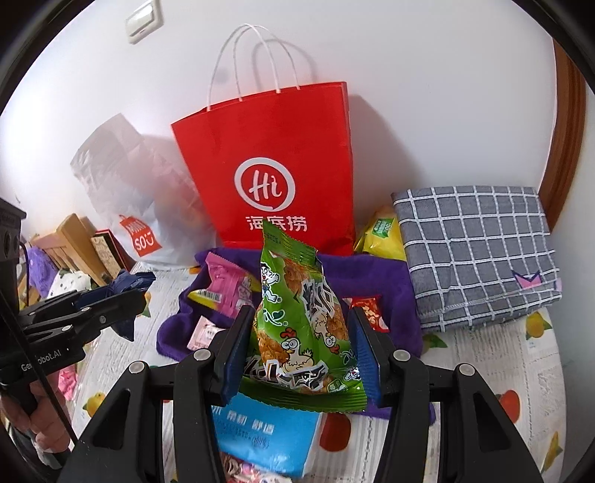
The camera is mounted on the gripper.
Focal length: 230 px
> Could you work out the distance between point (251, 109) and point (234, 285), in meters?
0.225 m
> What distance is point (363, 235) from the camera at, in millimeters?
358 mm
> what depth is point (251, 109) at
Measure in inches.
8.6 in
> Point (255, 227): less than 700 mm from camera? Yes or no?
yes
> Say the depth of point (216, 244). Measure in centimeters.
41.8 cm
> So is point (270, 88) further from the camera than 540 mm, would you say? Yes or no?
no
